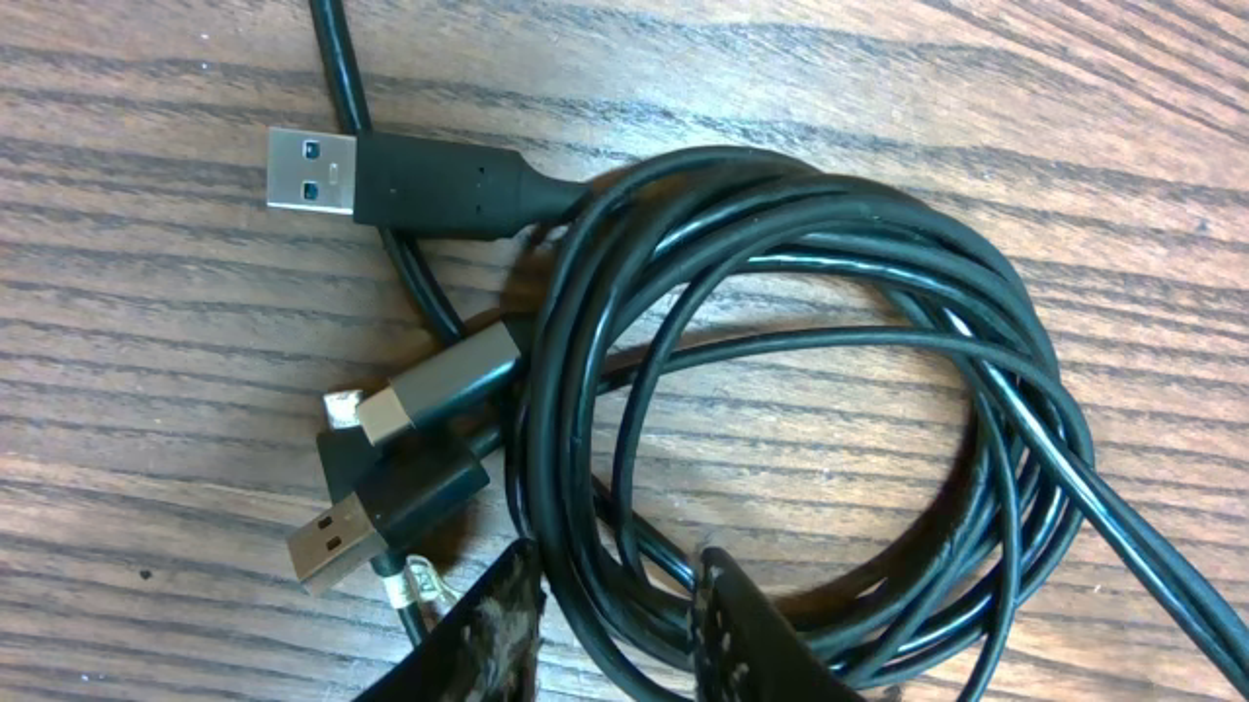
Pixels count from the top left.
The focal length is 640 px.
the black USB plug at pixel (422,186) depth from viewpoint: 10 cm
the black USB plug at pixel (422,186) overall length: 5 cm
